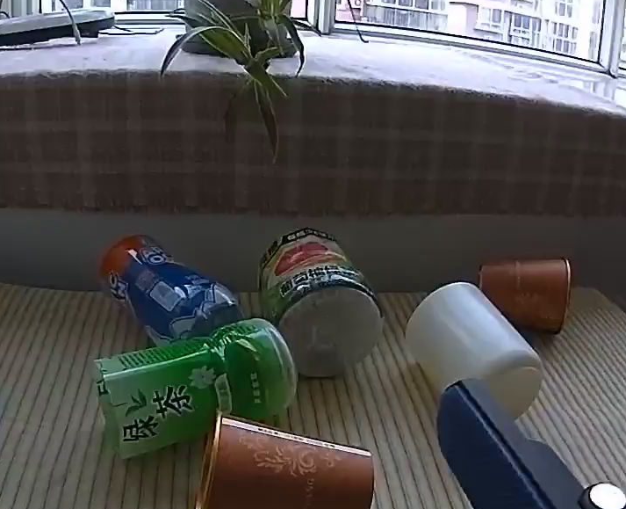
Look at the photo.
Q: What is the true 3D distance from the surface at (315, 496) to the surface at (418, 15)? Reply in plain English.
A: About 1285 millimetres.
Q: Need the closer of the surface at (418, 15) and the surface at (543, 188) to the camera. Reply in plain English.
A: The surface at (543, 188) is the nearer one.
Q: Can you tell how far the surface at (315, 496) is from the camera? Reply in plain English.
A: Estimated at 246 millimetres.
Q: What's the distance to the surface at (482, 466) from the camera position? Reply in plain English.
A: Somewhere near 91 millimetres.
